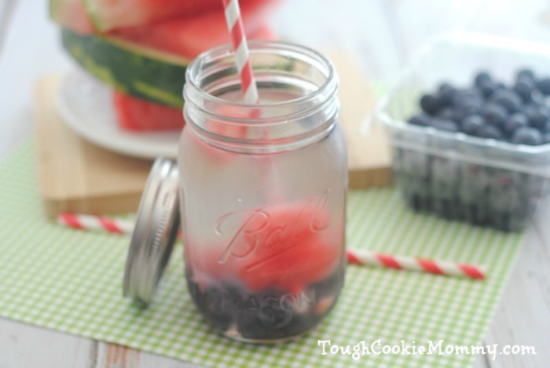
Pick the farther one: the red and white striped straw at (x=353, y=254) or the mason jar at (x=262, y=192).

I'd go with the red and white striped straw.

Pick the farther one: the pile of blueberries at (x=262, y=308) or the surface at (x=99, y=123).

I'd go with the surface at (x=99, y=123).

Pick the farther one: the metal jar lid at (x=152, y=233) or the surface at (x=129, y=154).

I'd go with the surface at (x=129, y=154).

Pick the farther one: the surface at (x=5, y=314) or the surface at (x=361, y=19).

I'd go with the surface at (x=361, y=19).

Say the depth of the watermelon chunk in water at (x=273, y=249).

Roughly 50.7cm from the viewpoint.

